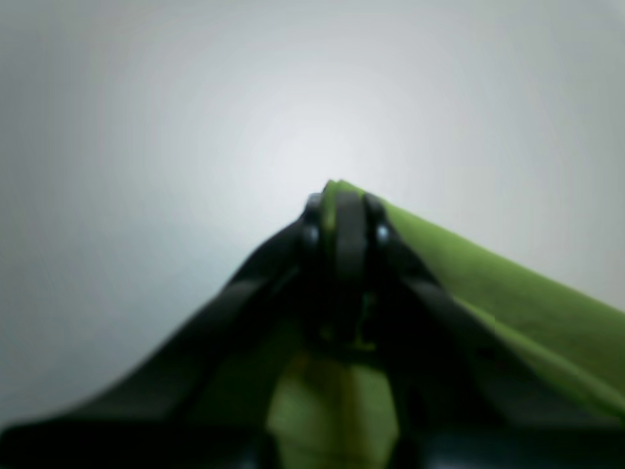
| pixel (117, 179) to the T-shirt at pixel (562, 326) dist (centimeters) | 21 |
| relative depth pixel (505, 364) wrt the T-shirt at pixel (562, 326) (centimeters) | -9 |
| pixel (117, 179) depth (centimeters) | 16 |
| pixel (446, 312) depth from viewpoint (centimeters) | 7 |
